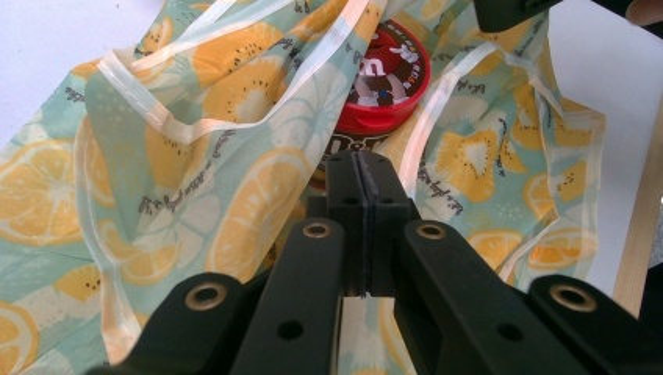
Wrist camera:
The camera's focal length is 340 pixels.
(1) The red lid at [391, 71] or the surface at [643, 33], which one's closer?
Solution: the red lid at [391, 71]
